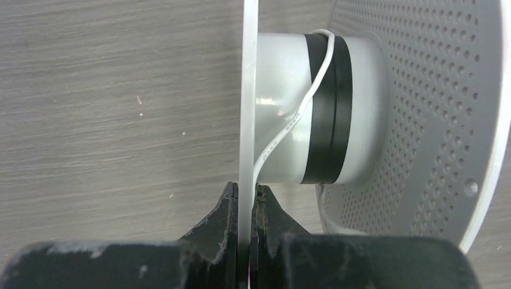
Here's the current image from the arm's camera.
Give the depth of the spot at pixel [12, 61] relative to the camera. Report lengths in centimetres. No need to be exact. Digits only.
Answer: 36
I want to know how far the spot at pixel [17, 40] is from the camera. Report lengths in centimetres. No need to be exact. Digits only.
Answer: 37
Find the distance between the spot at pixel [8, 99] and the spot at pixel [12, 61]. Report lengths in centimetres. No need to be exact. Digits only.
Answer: 5
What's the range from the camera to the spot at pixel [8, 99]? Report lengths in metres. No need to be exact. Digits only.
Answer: 0.36
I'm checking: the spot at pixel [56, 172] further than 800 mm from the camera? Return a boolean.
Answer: false
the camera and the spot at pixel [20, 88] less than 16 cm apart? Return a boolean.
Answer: false
